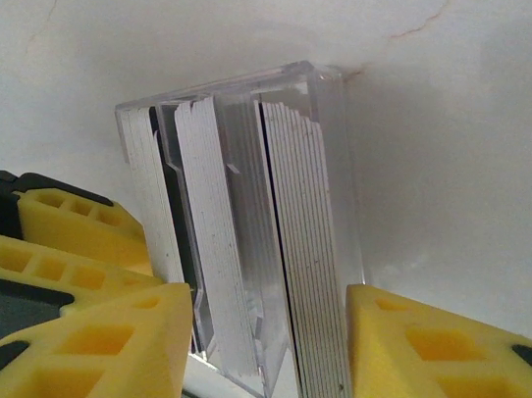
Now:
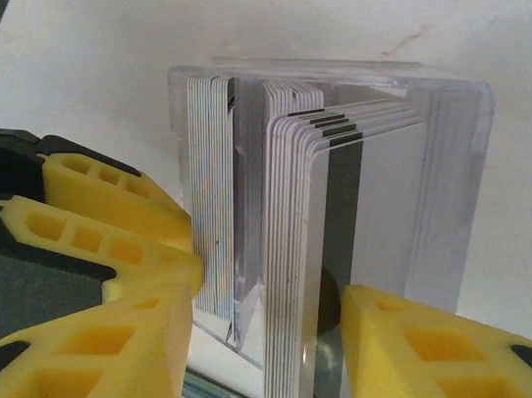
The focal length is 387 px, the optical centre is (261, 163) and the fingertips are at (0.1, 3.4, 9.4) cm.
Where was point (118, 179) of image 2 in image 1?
[89, 210]
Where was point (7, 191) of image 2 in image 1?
out of view
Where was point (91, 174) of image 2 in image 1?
[64, 207]
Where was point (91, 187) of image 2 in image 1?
[62, 220]
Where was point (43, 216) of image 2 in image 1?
[10, 250]
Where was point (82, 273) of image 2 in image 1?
[41, 301]
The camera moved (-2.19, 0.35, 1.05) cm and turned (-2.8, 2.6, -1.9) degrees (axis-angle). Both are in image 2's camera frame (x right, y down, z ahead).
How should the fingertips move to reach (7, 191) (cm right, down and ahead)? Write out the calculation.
Same point in image 1: out of view, so can't triangulate
Estimated depth: about 13.2 cm
Right of the camera = (x - centre x) * depth / focal length = (7 - 261) * 13.2 / 387 = -8.7 cm
Down from the camera = (y - centre y) * depth / focal length = (191 - 163) * 13.2 / 387 = 1.0 cm
From the fingertips = (right, down, depth) - fingertips = (-8.7, 1.0, 13.2) - (0.1, 3.4, 9.4) = (-8.8, -2.4, 3.8) cm
Between the fingers? no
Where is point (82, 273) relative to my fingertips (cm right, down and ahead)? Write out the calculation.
Same point in image 1: (41, 301)
Lens distortion: small
Corrected for the turn = (41, 301) rotated by (2.8, -2.6, 1.9) degrees = (17, 276)
Parallax in x = 17 - 82 = -65 px
Pixels from centre = 17 - 261 = -244 px
Depth = (focal length * move right - pixels from centre * move ahead) / parallax = (387 * (-2.19) - (-244) * 1.05) / (-65) = (-847.53 - (-256.2)) / (-65) = -591.33 / (-65) = 9.1 cm
Right of the camera = (x - centre x) * depth / focal length = (82 - 261) * 9.1 / 387 = -4.2 cm
Down from the camera = (y - centre y) * depth / focal length = (273 - 163) * 9.1 / 387 = 2.6 cm
From the fingertips = (right, down, depth) - fingertips = (-4.2, 2.6, 9.1) - (0.1, 3.4, 9.4) = (-4.3, -0.8, -0.3) cm
Between the fingers? maybe
